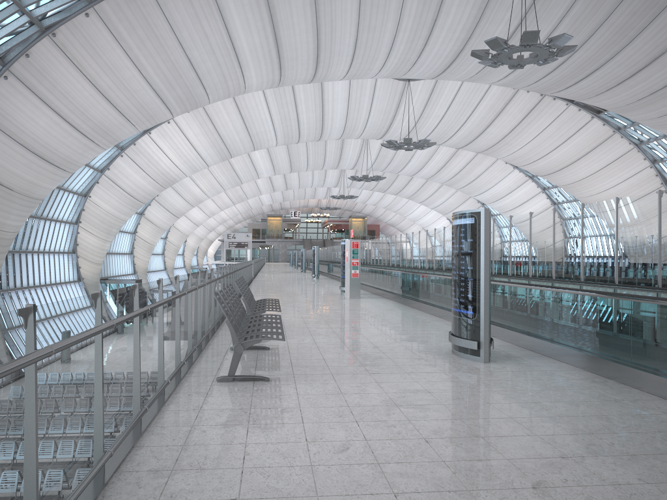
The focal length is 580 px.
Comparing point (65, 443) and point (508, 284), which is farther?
point (508, 284)

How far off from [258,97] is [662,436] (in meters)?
40.8

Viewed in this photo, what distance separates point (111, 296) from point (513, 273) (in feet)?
33.5

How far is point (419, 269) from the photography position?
19.1 m

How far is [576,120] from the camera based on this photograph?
45.1 m

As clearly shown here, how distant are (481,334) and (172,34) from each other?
74.8ft

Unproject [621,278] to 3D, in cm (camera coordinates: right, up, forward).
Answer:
(430, -42, 862)

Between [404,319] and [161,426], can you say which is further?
[404,319]

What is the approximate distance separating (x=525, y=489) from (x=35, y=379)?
2.56m

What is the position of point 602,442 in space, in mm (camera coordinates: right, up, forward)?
(1869, -1339, 4018)

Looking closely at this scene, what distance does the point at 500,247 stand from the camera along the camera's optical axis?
13163mm

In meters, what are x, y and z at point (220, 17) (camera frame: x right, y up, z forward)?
(-4.94, 10.19, 25.27)

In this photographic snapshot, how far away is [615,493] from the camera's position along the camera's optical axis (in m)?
3.15

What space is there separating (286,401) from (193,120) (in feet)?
131

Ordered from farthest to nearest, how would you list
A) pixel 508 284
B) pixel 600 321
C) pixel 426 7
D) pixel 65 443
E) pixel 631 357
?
pixel 426 7, pixel 508 284, pixel 600 321, pixel 631 357, pixel 65 443

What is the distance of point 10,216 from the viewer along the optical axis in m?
28.8

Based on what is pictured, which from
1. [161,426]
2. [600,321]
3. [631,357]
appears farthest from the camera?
[600,321]

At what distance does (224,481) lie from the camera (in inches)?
129

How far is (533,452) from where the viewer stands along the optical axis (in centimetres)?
379

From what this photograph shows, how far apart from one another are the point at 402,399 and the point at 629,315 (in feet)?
8.67

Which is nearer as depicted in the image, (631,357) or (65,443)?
(65,443)

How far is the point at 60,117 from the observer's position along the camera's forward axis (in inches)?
1043

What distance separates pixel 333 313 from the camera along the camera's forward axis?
13038mm
